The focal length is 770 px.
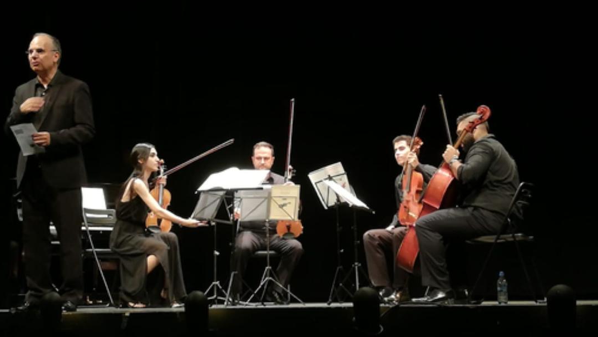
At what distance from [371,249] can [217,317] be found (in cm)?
177

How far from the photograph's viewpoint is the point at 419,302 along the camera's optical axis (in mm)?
4611

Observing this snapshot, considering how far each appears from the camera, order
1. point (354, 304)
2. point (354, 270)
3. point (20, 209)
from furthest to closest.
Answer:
point (354, 270), point (20, 209), point (354, 304)

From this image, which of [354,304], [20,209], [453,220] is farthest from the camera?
[20,209]

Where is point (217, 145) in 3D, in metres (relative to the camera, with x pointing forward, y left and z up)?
(7.05, 0.74, 0.21)

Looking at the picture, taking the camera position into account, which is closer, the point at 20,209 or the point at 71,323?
the point at 71,323

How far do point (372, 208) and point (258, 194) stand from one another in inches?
67.7

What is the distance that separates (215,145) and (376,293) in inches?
142

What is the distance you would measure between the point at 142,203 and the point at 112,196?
36.9 inches

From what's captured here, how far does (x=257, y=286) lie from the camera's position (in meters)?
6.91

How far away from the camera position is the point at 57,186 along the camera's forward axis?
4.04 meters

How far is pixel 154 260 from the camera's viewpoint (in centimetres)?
520

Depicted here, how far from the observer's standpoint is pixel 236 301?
5.61 m

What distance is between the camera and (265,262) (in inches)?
271

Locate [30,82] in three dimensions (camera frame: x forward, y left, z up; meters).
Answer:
(4.23, 1.47, 0.47)

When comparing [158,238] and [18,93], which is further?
[158,238]

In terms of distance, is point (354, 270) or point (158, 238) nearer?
point (158, 238)

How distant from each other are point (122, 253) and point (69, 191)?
1170 millimetres

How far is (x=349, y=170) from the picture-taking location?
23.1 feet

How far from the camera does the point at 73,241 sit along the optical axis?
411 cm

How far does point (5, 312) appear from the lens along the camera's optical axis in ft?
13.4

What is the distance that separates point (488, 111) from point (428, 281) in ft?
3.66

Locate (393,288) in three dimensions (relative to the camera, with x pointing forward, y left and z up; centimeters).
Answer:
(541, -66, -84)
